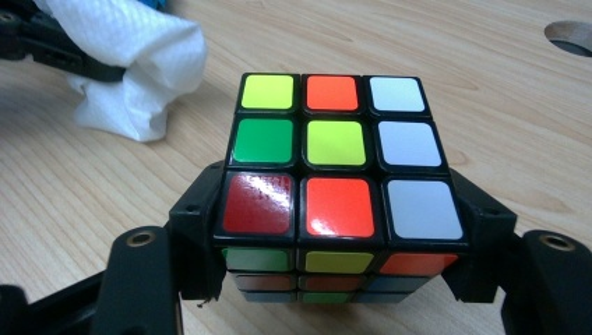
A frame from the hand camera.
**Question:** What's the distance from my viewpoint to the surface at column 513, row 87 (millimeters)?
**Answer:** Looking through the camera, the surface at column 513, row 87 is about 202 mm away.

**Question:** Tell me how far into the scene the puzzle cube seen at column 337, row 182 sits, measured from the camera. I need it in millimeters.
**Answer:** Seen from the camera, the puzzle cube seen at column 337, row 182 lies at a depth of 76 mm.

**Question:** What depth would a depth sensor at the camera report for the surface at column 138, row 231 (millimeters)?
**Answer:** Relative to the camera, the surface at column 138, row 231 sits at a depth of 67 mm.

**Question:** the depth at the surface at column 355, row 198 (millimeters)?
**Answer:** The distance from the camera to the surface at column 355, row 198 is 73 mm.

**Question:** What depth does the camera see the surface at column 524, row 296 at (millimeters)?
**Answer:** Measured from the camera, the surface at column 524, row 296 is 61 mm away.

**Question:** please estimate depth for the surface at column 270, row 264
I need it in millimeters.
**Answer:** The depth of the surface at column 270, row 264 is 75 mm.

